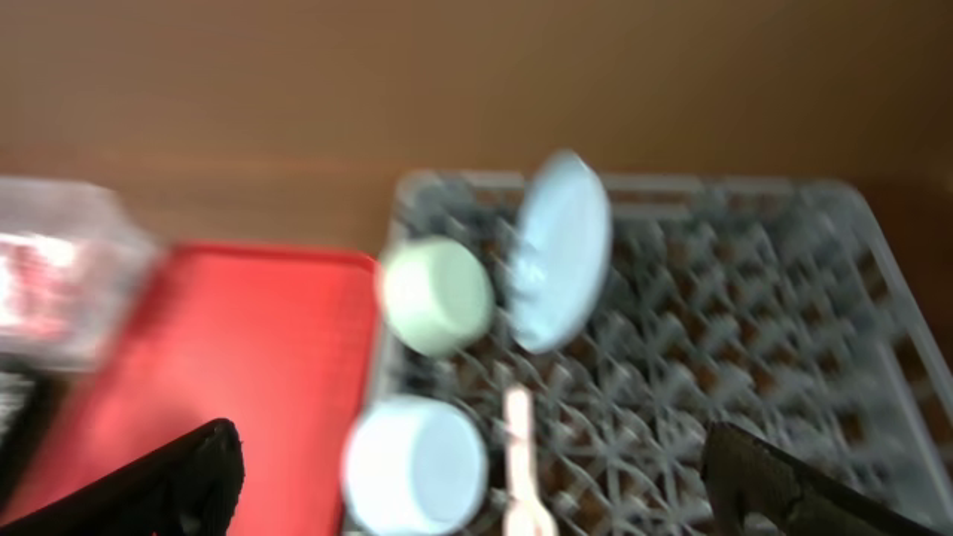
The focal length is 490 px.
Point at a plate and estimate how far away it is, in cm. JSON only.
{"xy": [559, 244], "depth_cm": 46.2}
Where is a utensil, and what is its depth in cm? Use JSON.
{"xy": [520, 456], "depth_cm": 42.4}
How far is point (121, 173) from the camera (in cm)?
68.8
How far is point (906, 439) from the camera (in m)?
0.42
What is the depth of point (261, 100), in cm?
61.4
